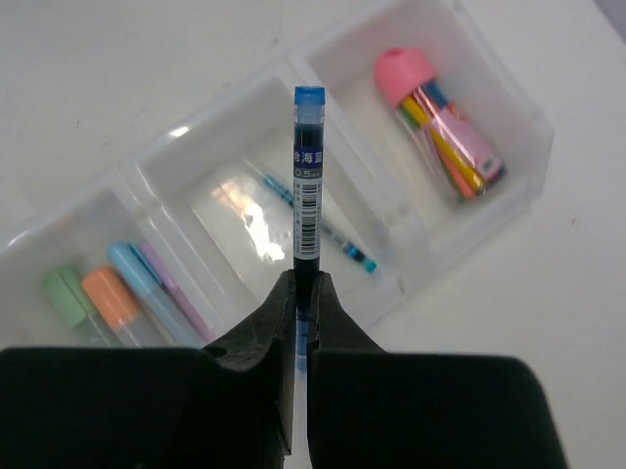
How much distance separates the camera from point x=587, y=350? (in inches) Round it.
13in
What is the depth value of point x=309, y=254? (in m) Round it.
0.13m
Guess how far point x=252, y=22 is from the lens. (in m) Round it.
0.32m
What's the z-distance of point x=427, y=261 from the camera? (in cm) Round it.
26cm
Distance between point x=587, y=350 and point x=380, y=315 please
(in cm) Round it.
19cm
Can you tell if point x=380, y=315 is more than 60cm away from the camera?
no
